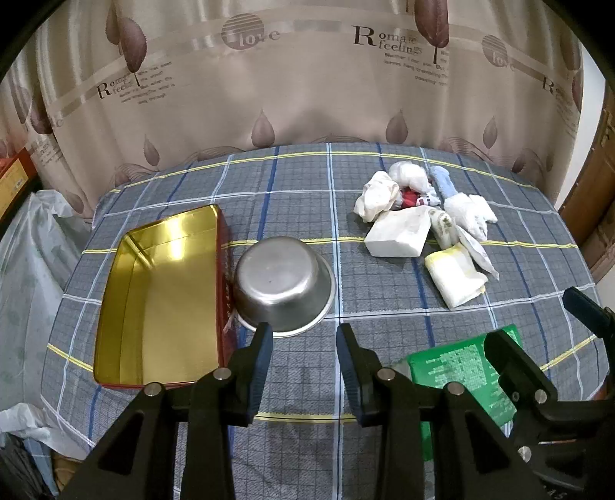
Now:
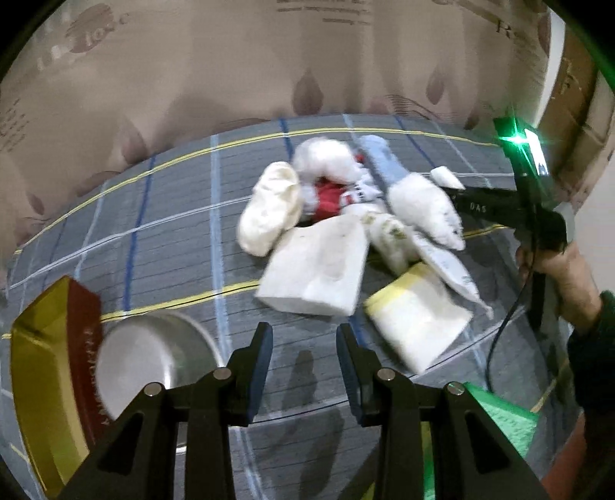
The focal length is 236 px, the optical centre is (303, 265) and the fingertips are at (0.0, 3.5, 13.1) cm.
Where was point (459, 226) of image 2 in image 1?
[484, 226]
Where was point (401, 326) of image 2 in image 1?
[444, 275]
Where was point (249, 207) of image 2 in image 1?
[367, 191]
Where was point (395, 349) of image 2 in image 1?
[439, 288]
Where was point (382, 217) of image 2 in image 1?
[439, 211]
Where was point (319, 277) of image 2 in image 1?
[405, 232]
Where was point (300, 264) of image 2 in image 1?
[394, 227]
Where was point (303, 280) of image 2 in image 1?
[395, 233]
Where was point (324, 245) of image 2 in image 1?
[408, 219]
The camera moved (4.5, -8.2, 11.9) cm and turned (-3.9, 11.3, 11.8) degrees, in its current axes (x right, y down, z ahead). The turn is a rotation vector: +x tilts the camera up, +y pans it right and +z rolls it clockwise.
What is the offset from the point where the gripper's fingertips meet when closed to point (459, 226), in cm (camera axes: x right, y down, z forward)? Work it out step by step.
Match in image 1: (484, 226)
Lens distortion: too large to triangulate
Estimated depth ~ 18.3 cm
Right of the camera ~ 14.6 cm
Down from the camera ~ -3.6 cm
From the fingertips = (right, down, depth) - fingertips = (14.6, -3.6, 18.3) - (0.0, 3.5, 13.1) = (14.6, -7.1, 5.2) cm
Would closing now pinch that exact spot? no
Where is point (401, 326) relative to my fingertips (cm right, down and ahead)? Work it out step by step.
Match in image 1: (444, 275)
Lens distortion: too large to triangulate
Estimated depth ~ 15.9 cm
Right of the camera ~ 7.2 cm
Down from the camera ~ 4.5 cm
From the fingertips = (right, down, depth) - fingertips = (7.2, 4.5, 15.9) - (0.0, 3.5, 13.1) = (7.2, 1.0, 2.8) cm
Would closing now pinch that exact spot? no
